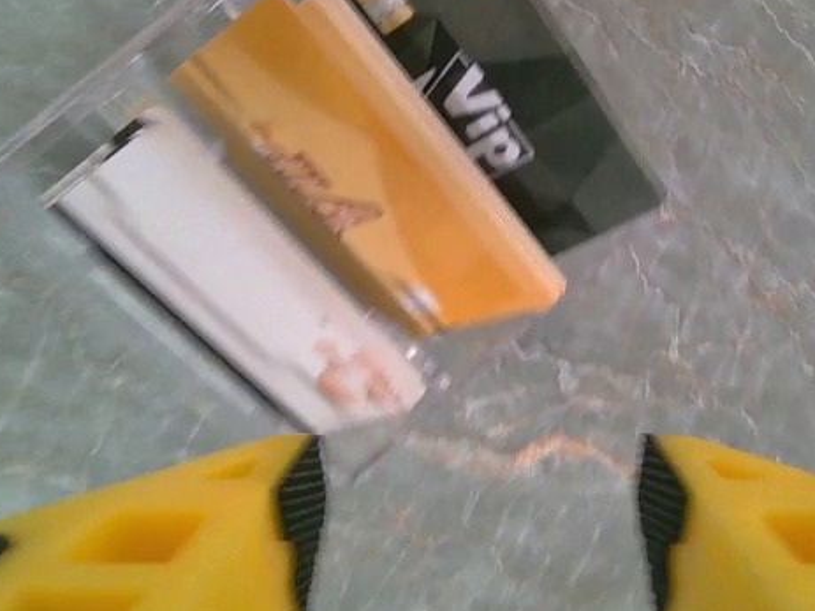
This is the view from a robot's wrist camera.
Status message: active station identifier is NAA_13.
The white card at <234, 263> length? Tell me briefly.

8.5 cm end to end.

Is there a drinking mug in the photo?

No, there is not.

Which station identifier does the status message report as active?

The active station identifier is NAA_13.

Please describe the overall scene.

A clear plastic holder containing cards rests on a greenish-grey, marble-patterned surface. One card is white, one is orange, and one is dark with white lettering. Two yellow gripper fingers with dark ridged pads are visible at the bottom of the view.

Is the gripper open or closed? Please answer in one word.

Open

